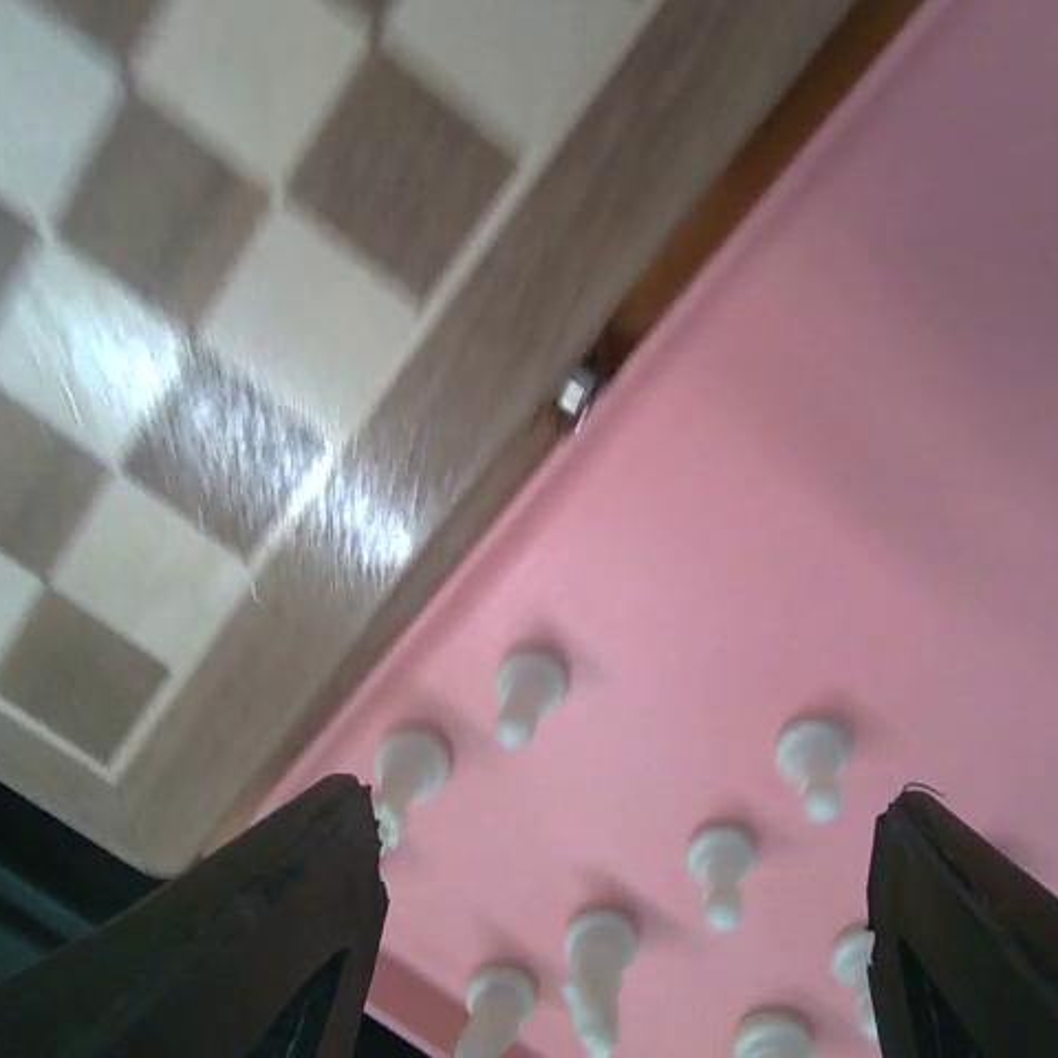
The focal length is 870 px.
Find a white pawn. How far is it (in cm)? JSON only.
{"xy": [501, 1001], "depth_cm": 21.4}
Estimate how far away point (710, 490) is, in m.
0.176
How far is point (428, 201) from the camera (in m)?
0.143
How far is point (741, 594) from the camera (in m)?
0.183
